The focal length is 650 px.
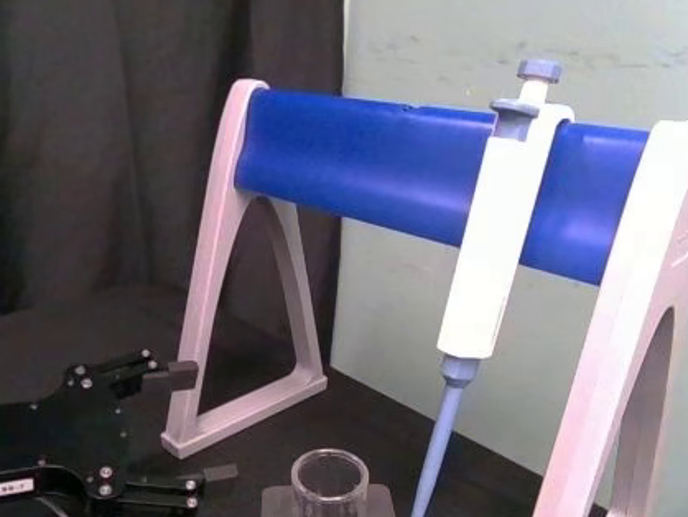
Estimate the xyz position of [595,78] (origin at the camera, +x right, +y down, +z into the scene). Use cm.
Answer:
(25.4, -18.3, 70.1)

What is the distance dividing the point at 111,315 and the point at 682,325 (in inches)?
22.85

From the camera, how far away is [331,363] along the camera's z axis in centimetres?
109.4

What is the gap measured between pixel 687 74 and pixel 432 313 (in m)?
0.421

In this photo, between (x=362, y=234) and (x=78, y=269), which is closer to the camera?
(x=78, y=269)

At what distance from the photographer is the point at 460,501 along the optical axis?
0.467 m

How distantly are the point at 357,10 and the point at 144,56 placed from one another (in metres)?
0.301

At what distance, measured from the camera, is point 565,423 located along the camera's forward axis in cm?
30.1

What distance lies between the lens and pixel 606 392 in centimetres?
28.9

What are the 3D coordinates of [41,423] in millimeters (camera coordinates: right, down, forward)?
(-153, 84, 311)

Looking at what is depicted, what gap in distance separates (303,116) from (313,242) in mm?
559

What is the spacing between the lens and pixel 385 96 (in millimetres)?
885

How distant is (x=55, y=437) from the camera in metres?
0.307

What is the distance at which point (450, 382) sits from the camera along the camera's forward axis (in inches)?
12.74

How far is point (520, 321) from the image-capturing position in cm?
83.0

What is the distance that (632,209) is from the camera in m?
0.286

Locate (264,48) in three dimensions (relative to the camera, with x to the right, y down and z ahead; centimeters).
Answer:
(-10.1, -26.3, 82.3)

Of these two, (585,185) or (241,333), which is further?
(241,333)

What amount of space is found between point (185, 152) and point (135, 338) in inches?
9.99

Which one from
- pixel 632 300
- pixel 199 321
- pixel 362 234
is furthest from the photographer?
pixel 362 234

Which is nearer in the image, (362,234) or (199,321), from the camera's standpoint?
(199,321)

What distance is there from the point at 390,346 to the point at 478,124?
68.4 cm

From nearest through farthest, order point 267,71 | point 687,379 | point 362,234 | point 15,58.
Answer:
1. point 15,58
2. point 687,379
3. point 267,71
4. point 362,234
